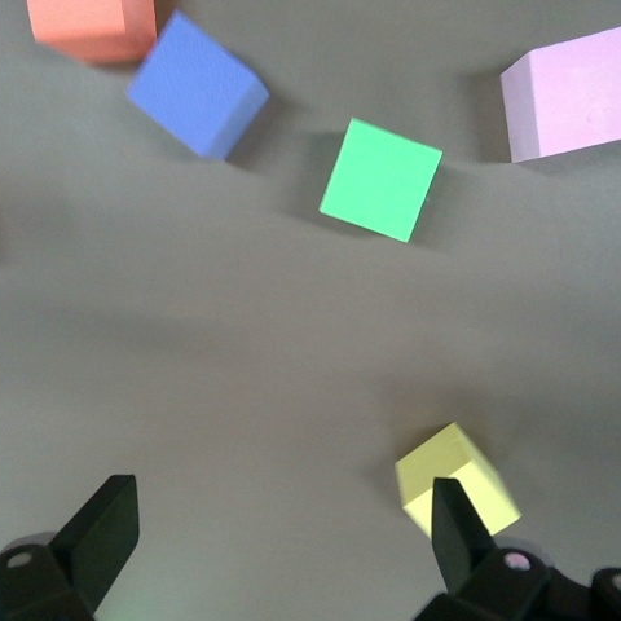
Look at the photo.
If the pink block @ [572, 91] and the green block @ [384, 171] swapped places, would the pink block @ [572, 91] end up farther right in the picture?
No.

If this photo were printed on thin paper and viewed through the back against a light, would the green block @ [384, 171] appear to the right or left of the pink block @ [572, 91]?
Right.

If the image were displayed upside down on a monitor, which of the yellow block @ [448, 456] or the green block @ [384, 171] would a viewer see further up the screen?
The yellow block.

